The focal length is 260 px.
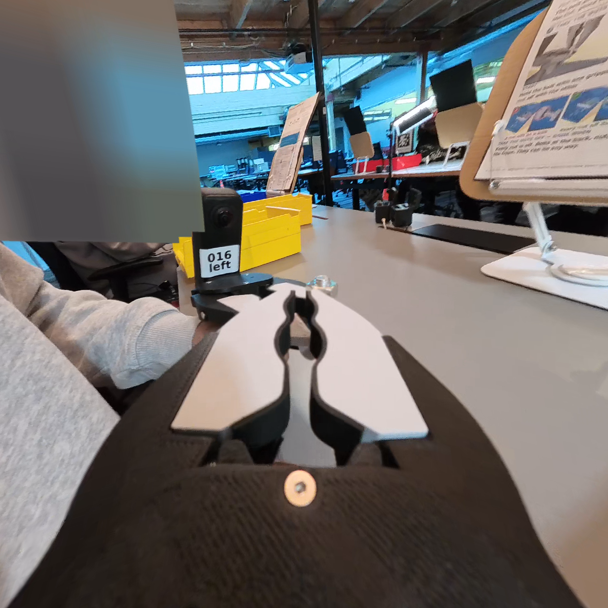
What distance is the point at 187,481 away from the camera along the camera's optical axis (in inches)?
1.99

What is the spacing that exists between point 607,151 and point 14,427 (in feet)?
1.848

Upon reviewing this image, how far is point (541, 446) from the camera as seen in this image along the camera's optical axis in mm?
195

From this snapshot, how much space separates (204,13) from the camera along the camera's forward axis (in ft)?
14.653

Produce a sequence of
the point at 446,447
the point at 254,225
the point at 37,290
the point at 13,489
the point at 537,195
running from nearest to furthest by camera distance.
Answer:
the point at 446,447 → the point at 13,489 → the point at 37,290 → the point at 537,195 → the point at 254,225

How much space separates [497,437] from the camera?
8.04 inches

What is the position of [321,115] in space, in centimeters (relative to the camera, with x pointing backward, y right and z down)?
(-152.3, 9.8, -107.7)

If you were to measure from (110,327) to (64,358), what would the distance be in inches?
3.22

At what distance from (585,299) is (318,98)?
1.270 m

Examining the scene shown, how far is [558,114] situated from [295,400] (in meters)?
0.452

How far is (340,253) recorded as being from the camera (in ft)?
2.092

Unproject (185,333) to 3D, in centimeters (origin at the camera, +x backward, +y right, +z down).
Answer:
(-28.2, -12.8, 3.2)

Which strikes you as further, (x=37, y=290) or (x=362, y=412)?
(x=37, y=290)

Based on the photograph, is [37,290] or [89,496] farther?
[37,290]

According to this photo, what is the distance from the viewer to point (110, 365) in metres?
0.283

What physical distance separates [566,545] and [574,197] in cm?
34.0

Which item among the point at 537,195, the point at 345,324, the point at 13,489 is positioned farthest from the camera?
the point at 537,195

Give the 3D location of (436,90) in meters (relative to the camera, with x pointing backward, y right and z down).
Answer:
(-1.714, 0.847, -1.368)

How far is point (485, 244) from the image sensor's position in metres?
0.548

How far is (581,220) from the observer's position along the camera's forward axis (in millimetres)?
1598

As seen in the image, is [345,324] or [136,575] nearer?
[136,575]

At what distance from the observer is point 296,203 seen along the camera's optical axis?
99.1 cm

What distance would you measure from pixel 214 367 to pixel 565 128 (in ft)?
1.512
